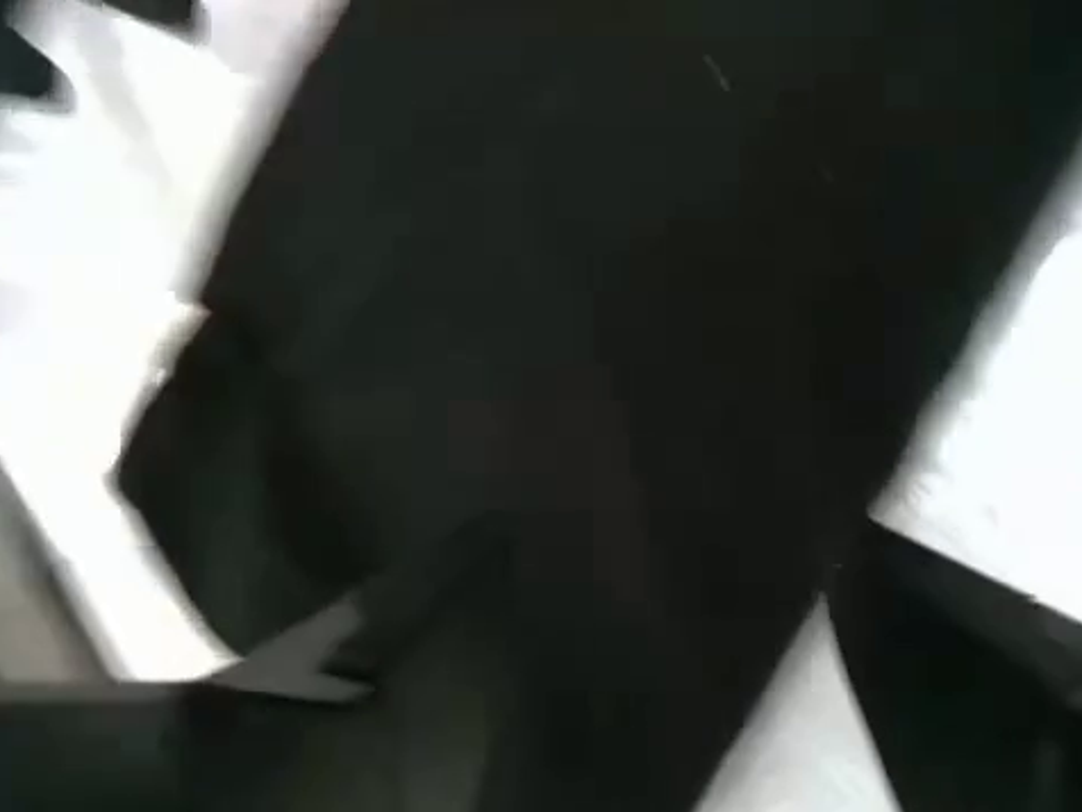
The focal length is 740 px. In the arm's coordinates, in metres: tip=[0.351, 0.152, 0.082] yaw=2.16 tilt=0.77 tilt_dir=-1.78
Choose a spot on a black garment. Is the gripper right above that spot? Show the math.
Black garment: at (626, 230)
Spot straight below the gripper: (839, 536)
Error right in the image ≈ -0.057 m
Error up in the image ≈ 0.090 m
Image right, in the arm's axes = (cos(yaw), sin(yaw)) = (cos(2.16), sin(2.16)) = (-0.556, 0.831)
Image up, in the arm's axes = (-sin(yaw), cos(yaw)) = (-0.831, -0.556)
Move = error right × image right + error up × image up = -0.057 × (-0.556, 0.831) + 0.090 × (-0.831, -0.556) = (-0.043, -0.097) m
Target = tip + move = (0.351, 0.152) + (-0.043, -0.097) = (0.308, 0.055) m
Distance to move = √((-0.043)² + (-0.097)²) = 0.106 m
Lined up (within 0.02 m)? 0.106 ≥ 0.02, so no
